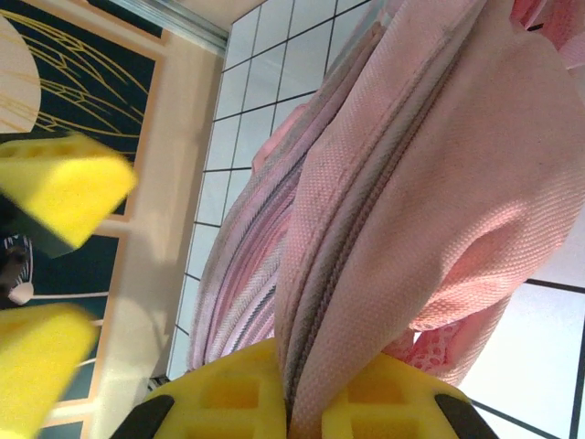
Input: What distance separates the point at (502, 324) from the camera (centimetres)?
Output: 27.1
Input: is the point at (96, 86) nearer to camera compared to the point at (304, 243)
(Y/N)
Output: N.
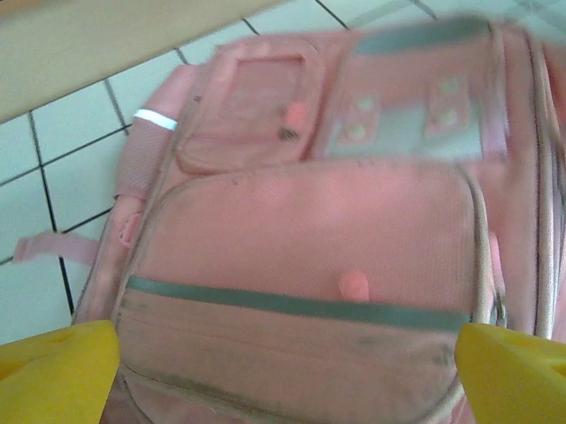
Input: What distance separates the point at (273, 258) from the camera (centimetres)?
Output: 20.5
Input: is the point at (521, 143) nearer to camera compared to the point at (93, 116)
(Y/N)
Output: Y.
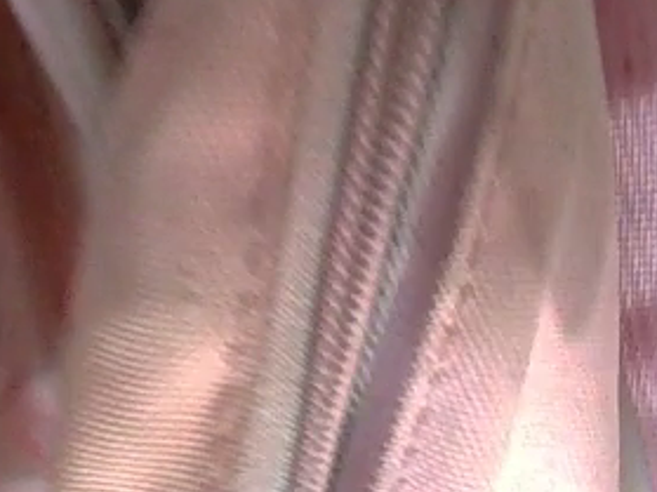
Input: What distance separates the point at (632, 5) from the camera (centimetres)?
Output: 11.6
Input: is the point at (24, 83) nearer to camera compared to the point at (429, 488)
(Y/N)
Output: N.
